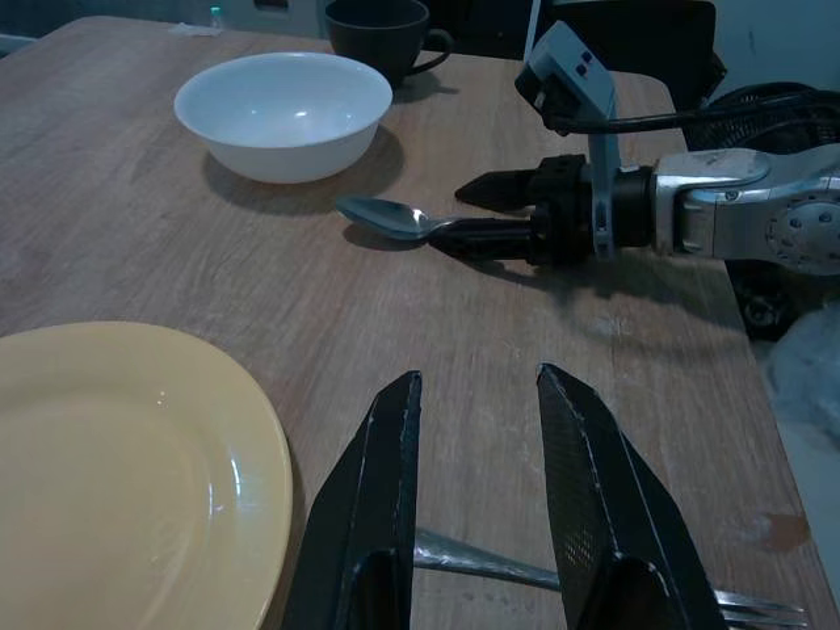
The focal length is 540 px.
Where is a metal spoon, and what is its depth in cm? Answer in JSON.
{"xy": [395, 219], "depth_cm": 35.0}
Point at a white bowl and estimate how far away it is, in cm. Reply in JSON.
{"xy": [281, 117], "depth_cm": 43.4}
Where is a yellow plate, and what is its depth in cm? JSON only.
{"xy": [147, 466], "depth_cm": 22.5}
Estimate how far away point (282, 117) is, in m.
0.434
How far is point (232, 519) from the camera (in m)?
0.204
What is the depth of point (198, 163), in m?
0.410
